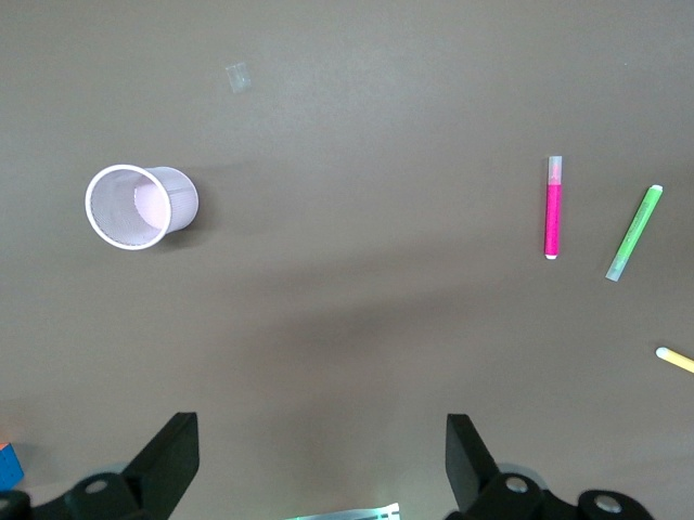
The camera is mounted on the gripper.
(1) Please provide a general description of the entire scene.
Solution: The photograph shows a plain greyish surface with several small, colourful items scattered across it and a white mesh container lying on its side. Two dark gripper fingers extend into view from the bottom edge. Most of the surface between the items is empty.
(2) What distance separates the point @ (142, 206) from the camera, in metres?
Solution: 0.520 m.
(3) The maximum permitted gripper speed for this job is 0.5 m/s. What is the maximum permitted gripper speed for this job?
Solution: The maximum permitted gripper speed is 0.5 m/s.
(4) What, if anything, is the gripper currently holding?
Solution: Nothing.
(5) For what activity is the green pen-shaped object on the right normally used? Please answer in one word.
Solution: Drawing
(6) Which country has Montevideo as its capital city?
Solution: Montevideo is the capital city of Uruguay.
